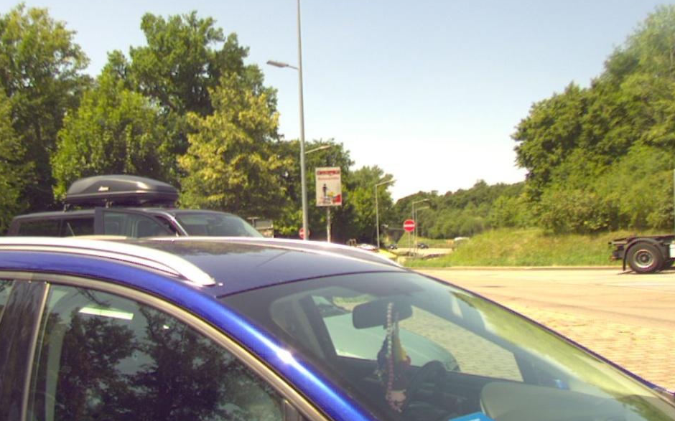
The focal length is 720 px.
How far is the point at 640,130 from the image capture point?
51.7 meters

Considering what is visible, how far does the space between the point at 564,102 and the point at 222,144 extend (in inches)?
1306

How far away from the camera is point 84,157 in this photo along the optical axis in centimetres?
3303

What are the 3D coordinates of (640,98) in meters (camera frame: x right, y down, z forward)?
(19.45, -7.09, 52.61)

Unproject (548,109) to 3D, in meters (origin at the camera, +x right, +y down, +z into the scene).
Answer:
(14.41, -6.87, 54.87)

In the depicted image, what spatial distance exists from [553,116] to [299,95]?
2763 cm

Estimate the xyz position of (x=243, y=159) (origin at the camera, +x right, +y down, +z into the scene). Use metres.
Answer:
(-3.16, -1.64, 23.68)

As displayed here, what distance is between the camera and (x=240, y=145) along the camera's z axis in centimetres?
2404

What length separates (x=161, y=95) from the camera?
68.3 metres

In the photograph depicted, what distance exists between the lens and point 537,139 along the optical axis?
51.0 metres

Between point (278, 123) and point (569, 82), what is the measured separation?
3337 cm

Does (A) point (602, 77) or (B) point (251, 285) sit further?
(A) point (602, 77)

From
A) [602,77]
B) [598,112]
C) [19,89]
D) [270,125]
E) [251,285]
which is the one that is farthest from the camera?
[602,77]

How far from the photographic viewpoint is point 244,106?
25.0 meters

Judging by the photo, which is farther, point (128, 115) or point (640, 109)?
point (640, 109)

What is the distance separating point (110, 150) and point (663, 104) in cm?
3008

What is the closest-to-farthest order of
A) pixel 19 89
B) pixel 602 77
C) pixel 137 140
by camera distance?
pixel 137 140 < pixel 19 89 < pixel 602 77

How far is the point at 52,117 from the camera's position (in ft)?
156

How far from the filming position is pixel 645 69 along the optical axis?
156 feet

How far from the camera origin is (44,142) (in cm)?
4648

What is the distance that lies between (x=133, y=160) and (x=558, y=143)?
94.7 ft

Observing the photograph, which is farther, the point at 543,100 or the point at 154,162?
the point at 543,100

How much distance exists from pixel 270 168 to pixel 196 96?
1969 inches
